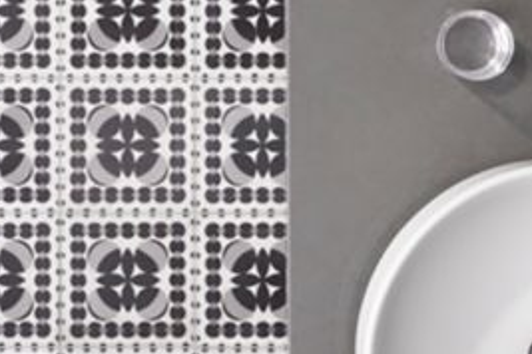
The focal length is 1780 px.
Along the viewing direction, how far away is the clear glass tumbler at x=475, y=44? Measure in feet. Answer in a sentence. The camera depth at the clear glass tumbler at x=475, y=44 is 6.3ft.
